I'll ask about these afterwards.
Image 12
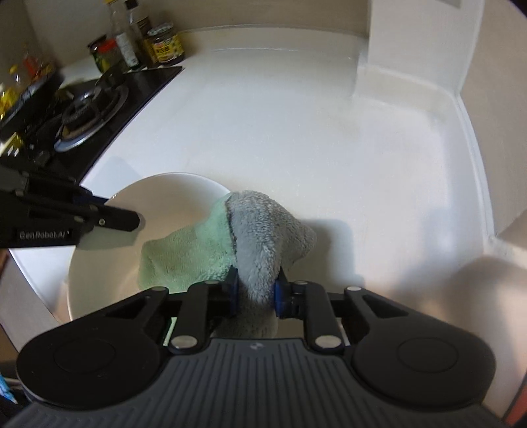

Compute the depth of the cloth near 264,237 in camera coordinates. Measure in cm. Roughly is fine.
12

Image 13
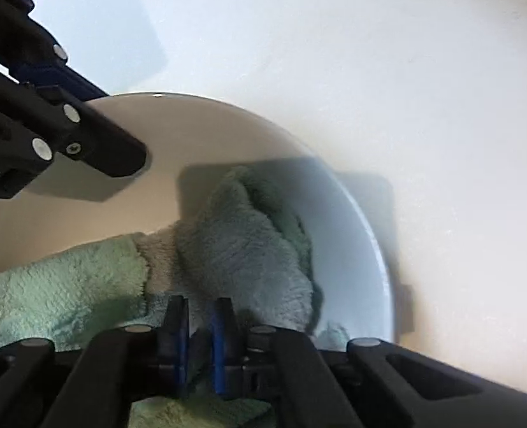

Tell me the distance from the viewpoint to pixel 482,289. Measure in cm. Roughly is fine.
18

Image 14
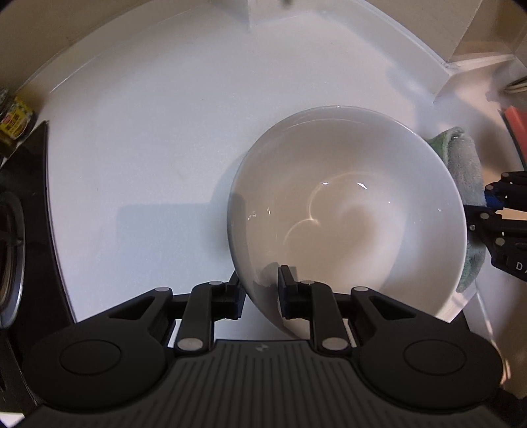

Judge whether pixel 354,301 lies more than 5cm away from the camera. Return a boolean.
true

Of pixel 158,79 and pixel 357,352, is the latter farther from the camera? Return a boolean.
false

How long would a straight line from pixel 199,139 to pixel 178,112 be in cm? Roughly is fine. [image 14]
8

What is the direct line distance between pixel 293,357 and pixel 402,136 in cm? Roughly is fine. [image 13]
15

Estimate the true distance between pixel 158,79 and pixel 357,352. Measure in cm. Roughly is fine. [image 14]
48

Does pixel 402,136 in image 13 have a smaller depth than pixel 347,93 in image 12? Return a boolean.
true

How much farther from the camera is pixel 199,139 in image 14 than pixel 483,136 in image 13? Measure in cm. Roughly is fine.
5

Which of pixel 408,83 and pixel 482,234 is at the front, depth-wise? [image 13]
pixel 482,234

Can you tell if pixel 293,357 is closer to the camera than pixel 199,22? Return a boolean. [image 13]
true

